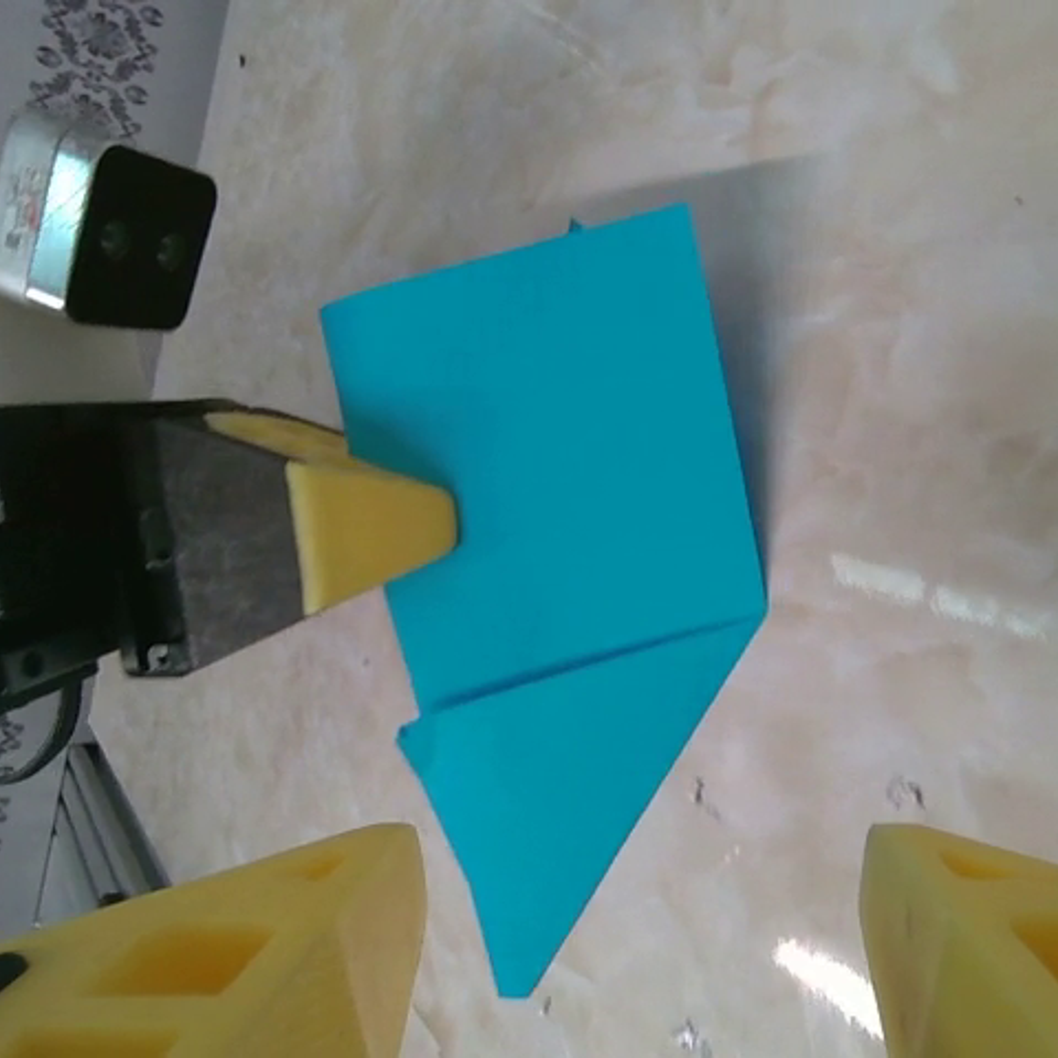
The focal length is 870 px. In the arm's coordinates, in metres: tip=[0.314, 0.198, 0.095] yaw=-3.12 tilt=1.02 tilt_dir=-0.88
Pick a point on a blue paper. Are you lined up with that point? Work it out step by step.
Blue paper: pixel (538, 380)
Spot straight below the gripper: (994, 833)
Offset right in the image ≈ -0.071 m
Offset up in the image ≈ 0.096 m
Image right, in the arm's axes = (cos(yaw), sin(yaw)) = (cos(-3.12), sin(-3.12)) = (-1.000, -0.022)
Image up, in the arm's axes = (-sin(yaw), cos(yaw)) = (0.022, -1.000)
Move = offset right × image right + offset up × image up = -0.071 × (-1.000, -0.022) + 0.096 × (0.022, -1.000) = (0.073, -0.094) m
New position = tip + move = (0.314, 0.198) + (0.073, -0.094) = (0.387, 0.104) m
Distance to move = √(0.073² + (-0.094)²) = 0.119 m
Lined up (within 0.02 m)? 0.119 ≥ 0.02, so no
